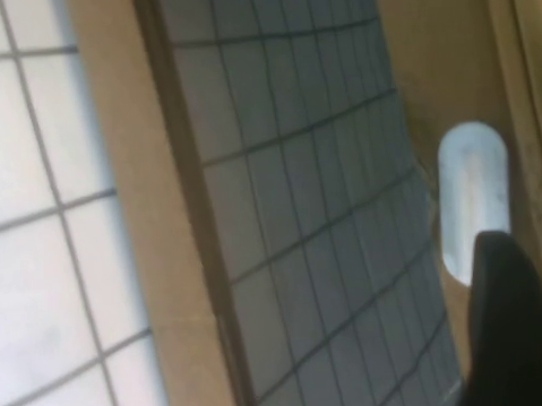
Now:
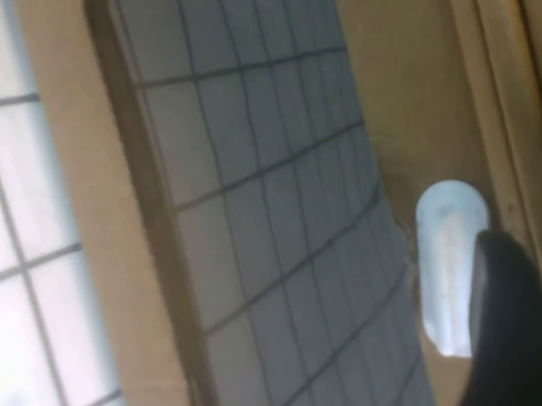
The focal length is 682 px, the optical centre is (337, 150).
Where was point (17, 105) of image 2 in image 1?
[56, 56]
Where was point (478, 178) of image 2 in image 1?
[498, 118]
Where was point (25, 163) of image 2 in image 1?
[62, 111]
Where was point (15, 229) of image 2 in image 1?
[53, 172]
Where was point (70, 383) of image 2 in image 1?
[103, 321]
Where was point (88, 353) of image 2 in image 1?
[120, 293]
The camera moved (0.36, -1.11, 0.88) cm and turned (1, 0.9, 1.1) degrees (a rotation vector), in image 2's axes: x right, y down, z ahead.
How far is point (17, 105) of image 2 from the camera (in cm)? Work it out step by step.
Match in image 1: (56, 56)
Lens distortion: small
Without the rotation = (56, 56) rotated by (-1, -0.9, -1.1) degrees = (42, 73)
Disparity in y = 73 - 105 = -32 px
Pixels from centre = 73 - 150 = -77 px
Depth = (focal length · move down - pixels from centre · move ahead) / disparity = (682 · (-1.11) - (-77) · 0.88) / (-32) = (-757.02 - (-67.76)) / (-32) = -689.26 / (-32) = 21.5 cm
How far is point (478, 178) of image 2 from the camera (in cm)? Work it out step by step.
Match in image 1: (498, 118)
Lens distortion: small
Without the rotation = (498, 118) rotated by (-1, -0.9, -1.1) degrees = (486, 127)
Disparity in y = 127 - 178 = -51 px
Pixels from centre = 127 - 150 = -23 px
Depth = (focal length · move down - pixels from centre · move ahead) / disparity = (682 · (-1.11) - (-23) · 0.88) / (-51) = (-757.02 - (-20.24)) / (-51) = -736.78 / (-51) = 14.4 cm
